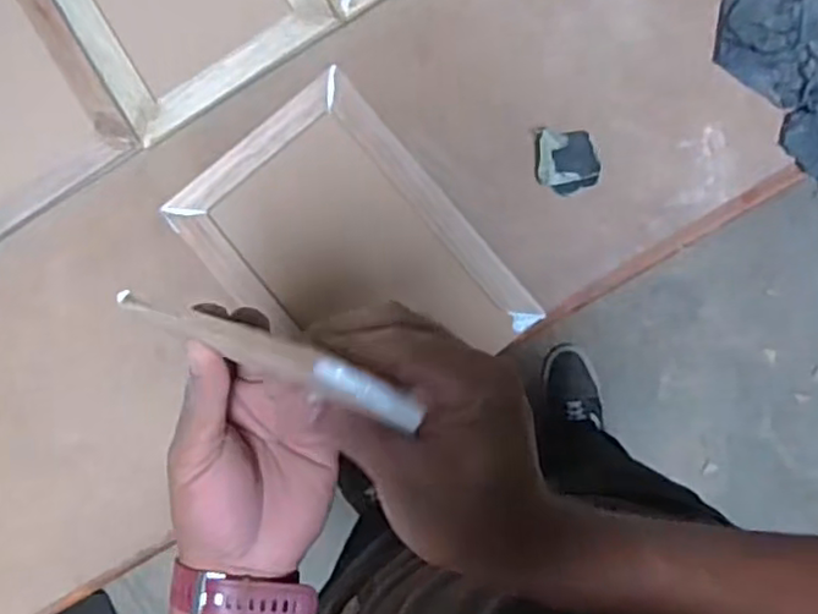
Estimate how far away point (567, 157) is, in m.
0.675
